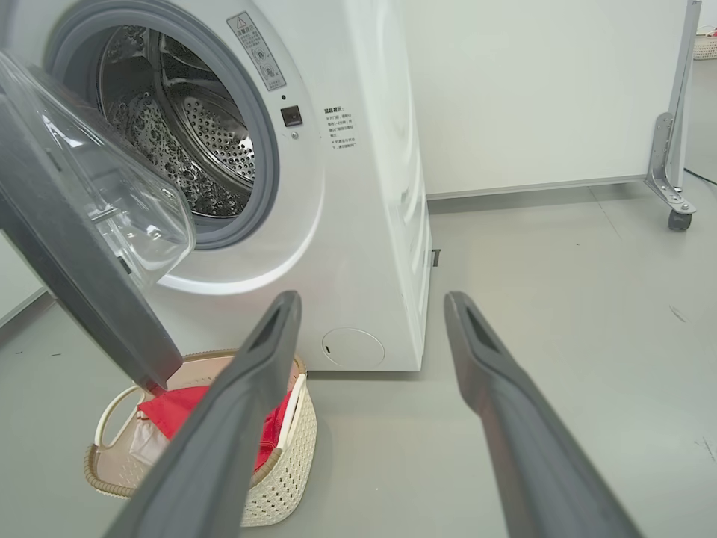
The basket located at (283, 456) has a depth from the camera of 44.2 cm.
From the look of it, the washing machine located at (359, 225) is 49.5 cm from the camera.
Between the spot at pixel (66, 264) and the spot at pixel (294, 492), the one lying at greater depth is the spot at pixel (294, 492).
When the spot at pixel (616, 168) and the spot at pixel (641, 279) are compared by distance to the camera, the closer is the spot at pixel (641, 279).
From the viewpoint of this photo, the spot at pixel (88, 60) is 50.3 cm away.
Along the camera's viewing axis, the spot at pixel (417, 454) is 54.3 cm out.
From the lens, the spot at pixel (668, 505) is about 41.3 cm away.
Measured point to point, the washing machine located at (359, 225) and the spot at pixel (294, 492) are 38.3 cm apart.
